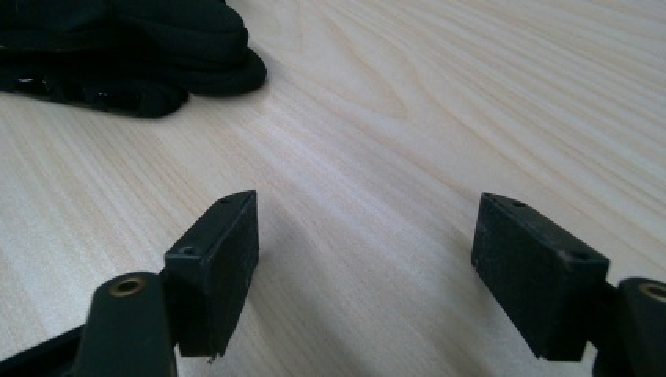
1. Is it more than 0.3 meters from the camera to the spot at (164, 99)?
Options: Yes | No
No
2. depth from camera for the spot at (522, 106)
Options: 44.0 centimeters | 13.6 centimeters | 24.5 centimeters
13.6 centimeters
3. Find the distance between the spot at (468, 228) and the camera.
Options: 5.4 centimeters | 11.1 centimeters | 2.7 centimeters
11.1 centimeters
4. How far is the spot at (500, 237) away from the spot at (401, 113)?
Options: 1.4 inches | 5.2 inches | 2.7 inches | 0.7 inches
2.7 inches
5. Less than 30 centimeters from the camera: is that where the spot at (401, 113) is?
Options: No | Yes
Yes
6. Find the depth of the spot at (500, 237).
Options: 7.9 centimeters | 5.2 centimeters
7.9 centimeters
